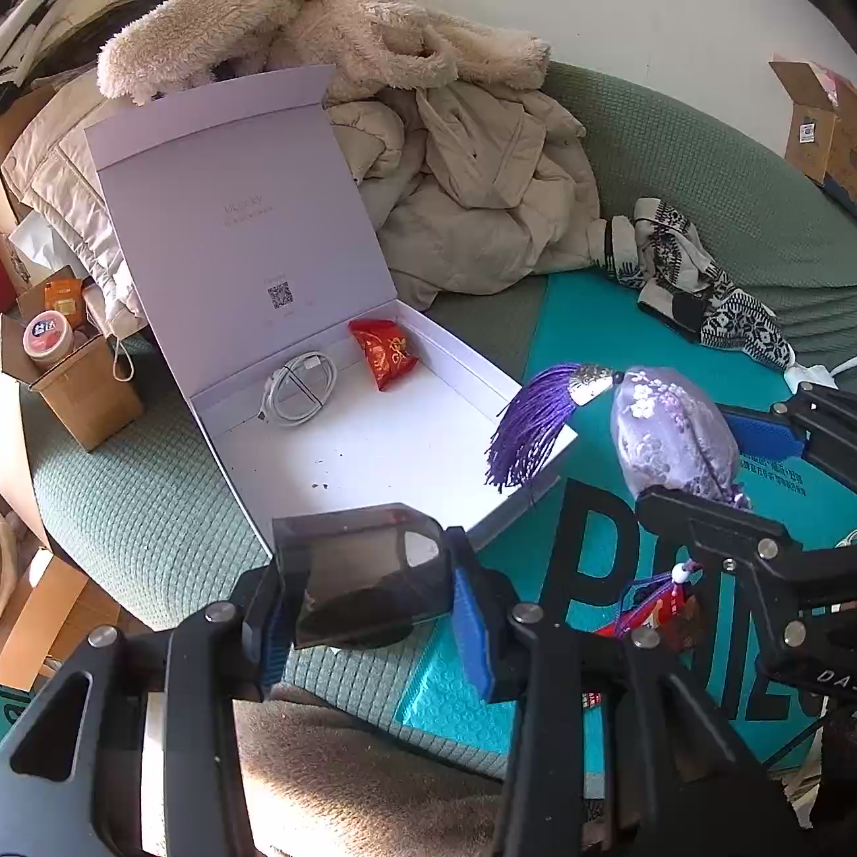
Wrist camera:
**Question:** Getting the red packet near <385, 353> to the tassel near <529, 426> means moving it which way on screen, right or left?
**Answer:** Right

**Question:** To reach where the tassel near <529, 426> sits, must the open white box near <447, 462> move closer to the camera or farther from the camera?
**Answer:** Closer

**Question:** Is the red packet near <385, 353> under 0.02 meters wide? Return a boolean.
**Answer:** False

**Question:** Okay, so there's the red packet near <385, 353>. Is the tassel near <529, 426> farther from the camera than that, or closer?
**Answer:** Closer

